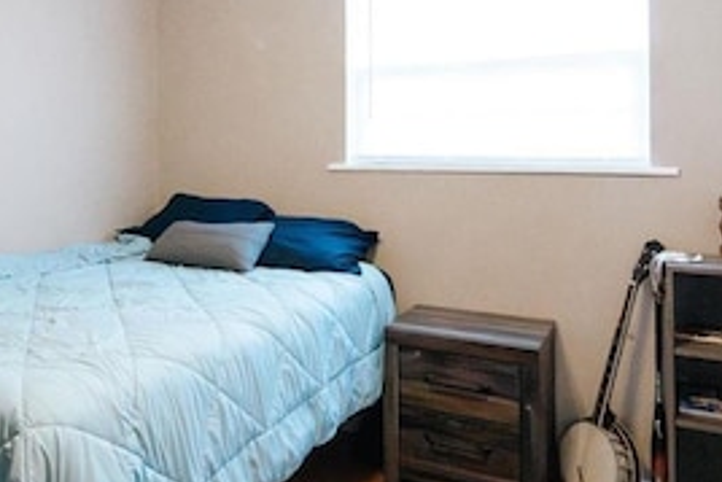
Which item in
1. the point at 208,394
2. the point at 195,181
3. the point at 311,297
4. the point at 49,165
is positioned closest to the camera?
the point at 208,394

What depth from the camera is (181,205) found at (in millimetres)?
3407

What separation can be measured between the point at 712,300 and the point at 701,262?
0.92ft

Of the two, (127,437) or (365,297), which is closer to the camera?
(127,437)

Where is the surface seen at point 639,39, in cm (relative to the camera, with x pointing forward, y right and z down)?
(274, 102, -77)

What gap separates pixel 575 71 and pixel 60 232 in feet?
7.52

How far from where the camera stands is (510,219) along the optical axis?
294 cm

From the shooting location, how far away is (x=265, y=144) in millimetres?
3382

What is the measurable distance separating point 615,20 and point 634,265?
3.02 ft

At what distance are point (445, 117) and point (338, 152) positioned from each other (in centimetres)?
50

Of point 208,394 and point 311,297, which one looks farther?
point 311,297

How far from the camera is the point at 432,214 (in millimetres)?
3084

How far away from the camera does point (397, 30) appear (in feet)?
10.4

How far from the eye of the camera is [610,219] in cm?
279

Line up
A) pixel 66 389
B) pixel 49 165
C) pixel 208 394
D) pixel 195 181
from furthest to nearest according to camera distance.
pixel 195 181, pixel 49 165, pixel 208 394, pixel 66 389

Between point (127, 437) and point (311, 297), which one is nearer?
point (127, 437)

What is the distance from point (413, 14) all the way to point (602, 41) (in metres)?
0.80

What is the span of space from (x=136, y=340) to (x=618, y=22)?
2.12m

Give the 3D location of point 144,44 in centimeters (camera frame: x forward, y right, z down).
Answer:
(352, -114, -103)

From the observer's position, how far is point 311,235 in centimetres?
300

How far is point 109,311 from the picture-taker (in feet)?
6.93

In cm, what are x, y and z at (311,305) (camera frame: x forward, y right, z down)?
(245, -18, 20)

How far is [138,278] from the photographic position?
2.60m
